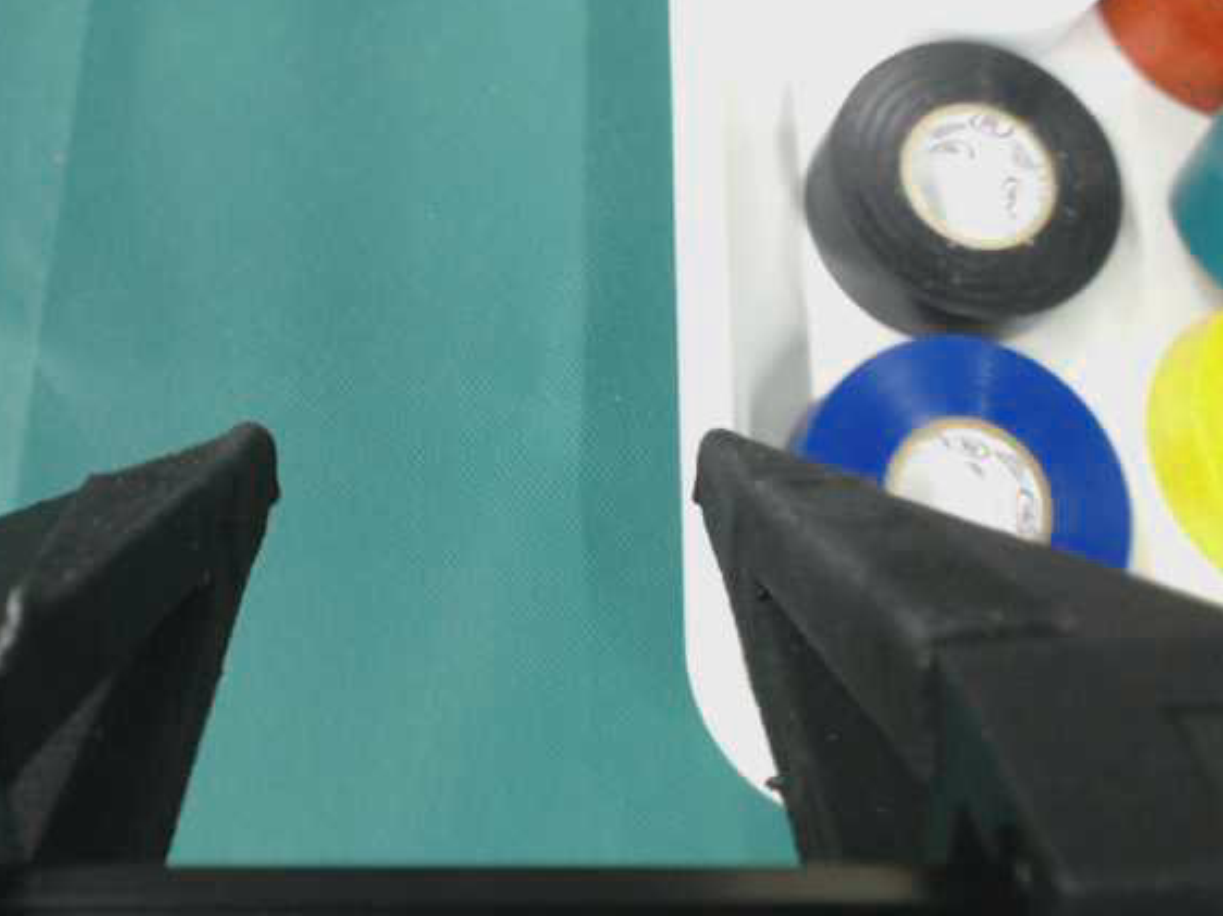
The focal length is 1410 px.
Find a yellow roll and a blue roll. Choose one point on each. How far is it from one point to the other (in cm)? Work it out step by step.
Yellow roll: at (1189, 384), depth ~ 32.3 cm
Blue roll: at (952, 421), depth ~ 30.8 cm
Difference across the image ~ 5.9 cm
Depth difference = 32.3 - 30.8 = 1.5 cm
Straight-line distance = sqrt(difference across the image**2 + depth difference**2) = sqrt(5.9**2 + 1.5**2) = 6.1 cm
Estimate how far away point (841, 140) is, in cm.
32.5
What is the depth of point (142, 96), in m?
0.328
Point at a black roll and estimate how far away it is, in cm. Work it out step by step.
Pixel: (917, 275)
Edge pixels: (814, 238), (1102, 133)
Size in pixels = sqrt((1102 - 814)**2 + (238 - 133)**2) = 307 px
Real size ~ 7.3 cm
Depth = focal length * real size / size in pixels = 1410 * 7.3 / 307 = 33.5 cm
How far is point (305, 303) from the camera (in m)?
0.318
